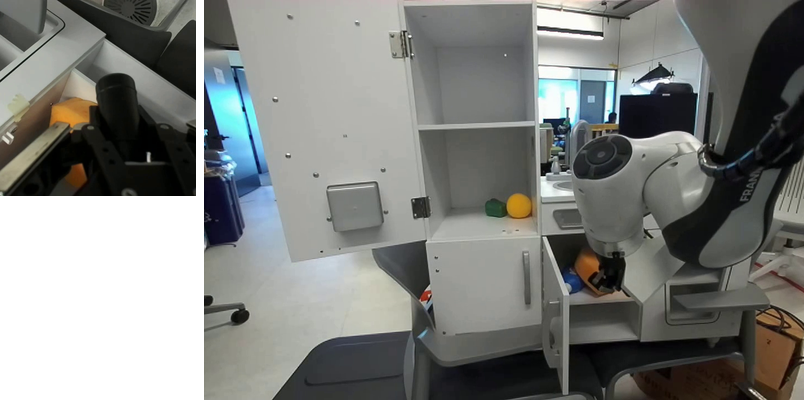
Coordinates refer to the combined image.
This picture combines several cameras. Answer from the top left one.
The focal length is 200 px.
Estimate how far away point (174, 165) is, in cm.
8.5
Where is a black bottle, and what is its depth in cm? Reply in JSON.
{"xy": [117, 95], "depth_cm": 14.5}
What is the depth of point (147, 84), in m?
0.39
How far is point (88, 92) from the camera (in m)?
0.32
